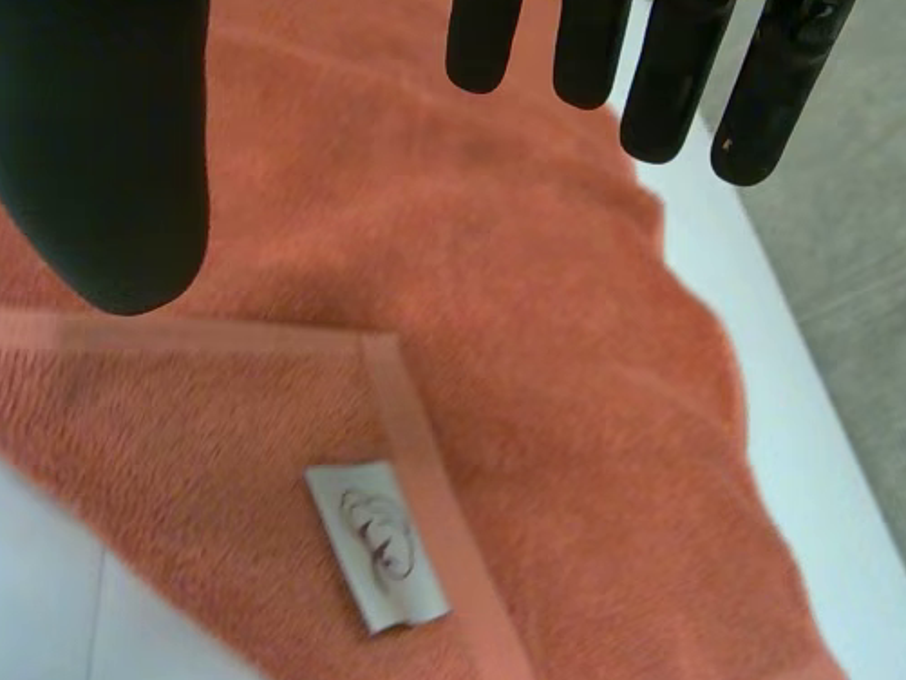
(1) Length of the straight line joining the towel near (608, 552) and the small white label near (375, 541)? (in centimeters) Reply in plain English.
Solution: The distance from the towel near (608, 552) to the small white label near (375, 541) is 11.6 cm.
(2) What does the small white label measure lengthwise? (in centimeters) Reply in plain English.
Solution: Based on the photo, the length of the small white label is estimated at 5.3 cm.
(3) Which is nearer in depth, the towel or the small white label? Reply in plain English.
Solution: For the towel versus the small white label, closer to the camera is the small white label.
